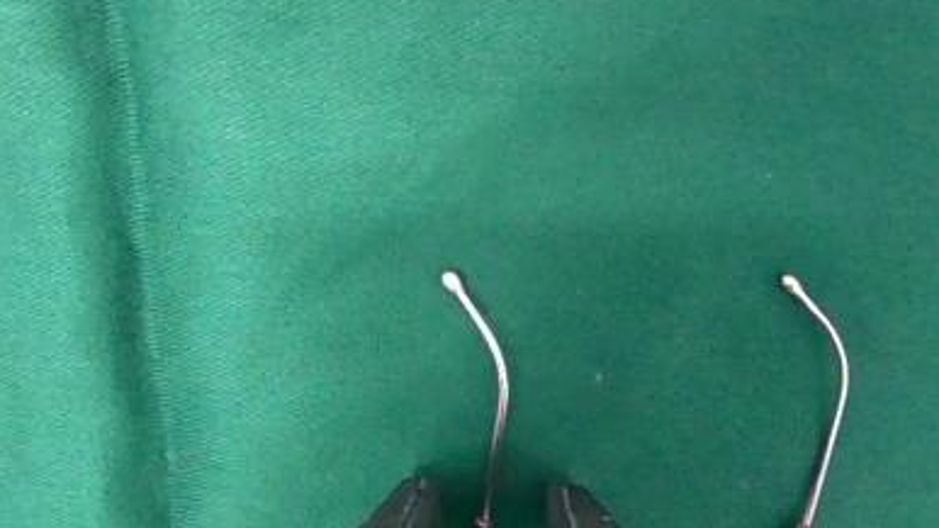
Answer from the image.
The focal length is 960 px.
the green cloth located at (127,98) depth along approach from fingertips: 1.1 inches.
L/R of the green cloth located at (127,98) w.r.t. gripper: Left.
